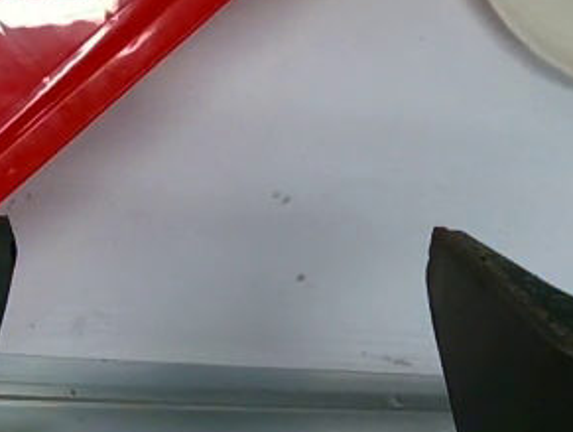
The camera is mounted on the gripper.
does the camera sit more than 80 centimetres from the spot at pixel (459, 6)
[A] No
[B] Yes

A

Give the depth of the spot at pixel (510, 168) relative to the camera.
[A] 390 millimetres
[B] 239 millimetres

A

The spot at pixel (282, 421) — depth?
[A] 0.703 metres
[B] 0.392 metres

B

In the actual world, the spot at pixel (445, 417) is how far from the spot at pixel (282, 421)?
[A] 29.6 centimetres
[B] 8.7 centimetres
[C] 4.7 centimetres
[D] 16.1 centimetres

B

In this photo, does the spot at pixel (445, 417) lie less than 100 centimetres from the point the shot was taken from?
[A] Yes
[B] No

A

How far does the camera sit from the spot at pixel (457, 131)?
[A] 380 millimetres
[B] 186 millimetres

A

